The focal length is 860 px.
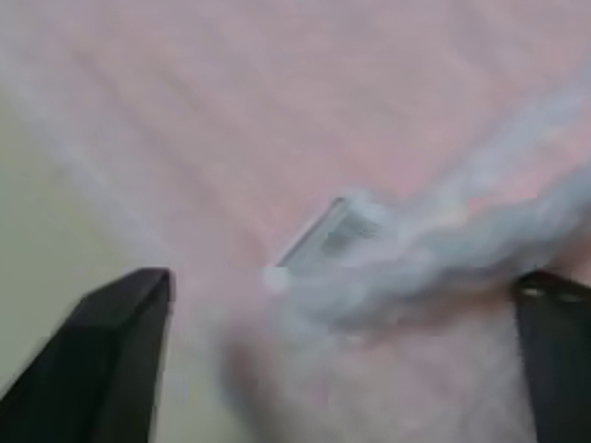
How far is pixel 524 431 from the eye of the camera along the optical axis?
0.435 ft

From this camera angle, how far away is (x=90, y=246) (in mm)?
173

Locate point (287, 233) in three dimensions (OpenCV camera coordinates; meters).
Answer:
(-0.001, 0.002, 0.160)

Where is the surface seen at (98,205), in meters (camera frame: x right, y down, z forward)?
(-0.041, -0.003, 0.176)

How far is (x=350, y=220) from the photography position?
0.16 meters

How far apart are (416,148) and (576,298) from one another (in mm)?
61

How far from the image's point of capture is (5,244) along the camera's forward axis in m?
0.17

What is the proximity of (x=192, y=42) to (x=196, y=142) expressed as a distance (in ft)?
0.09

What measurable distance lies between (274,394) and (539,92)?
77mm

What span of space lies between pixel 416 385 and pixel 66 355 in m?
0.07

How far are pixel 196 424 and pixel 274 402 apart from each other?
0.01m

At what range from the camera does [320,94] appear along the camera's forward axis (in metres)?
0.17

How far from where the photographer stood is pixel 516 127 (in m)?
0.16

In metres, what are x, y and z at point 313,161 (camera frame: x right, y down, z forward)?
(0.004, -0.011, 0.167)

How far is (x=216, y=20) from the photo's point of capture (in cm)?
18.7

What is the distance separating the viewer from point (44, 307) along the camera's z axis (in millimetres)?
167

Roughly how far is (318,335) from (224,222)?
0.03 meters

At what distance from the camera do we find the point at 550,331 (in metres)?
0.11
